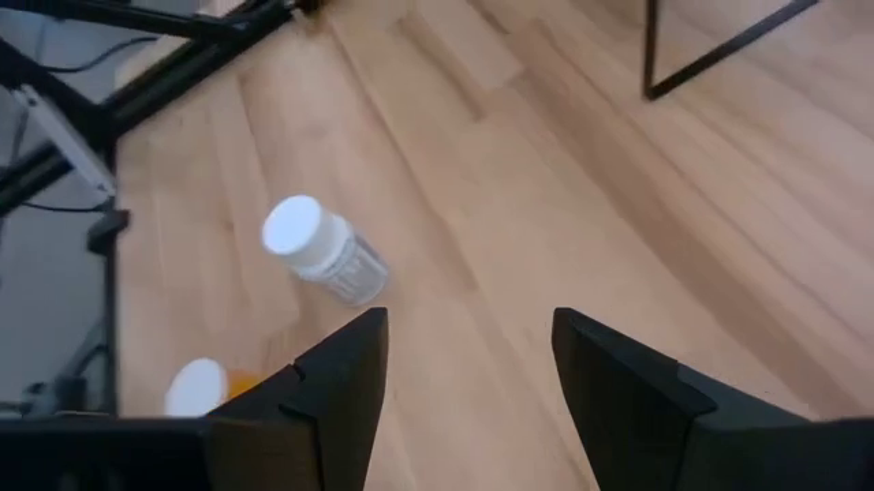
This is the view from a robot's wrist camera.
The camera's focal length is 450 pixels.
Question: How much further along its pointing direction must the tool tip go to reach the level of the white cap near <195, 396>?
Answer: 139 mm

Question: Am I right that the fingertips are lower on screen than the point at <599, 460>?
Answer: no

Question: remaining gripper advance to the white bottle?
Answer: 166 mm

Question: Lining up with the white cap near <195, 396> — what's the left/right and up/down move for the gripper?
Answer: left: 165 mm, then down: 136 mm

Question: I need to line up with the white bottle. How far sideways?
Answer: left: 89 mm

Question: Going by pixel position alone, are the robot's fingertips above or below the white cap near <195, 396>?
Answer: above

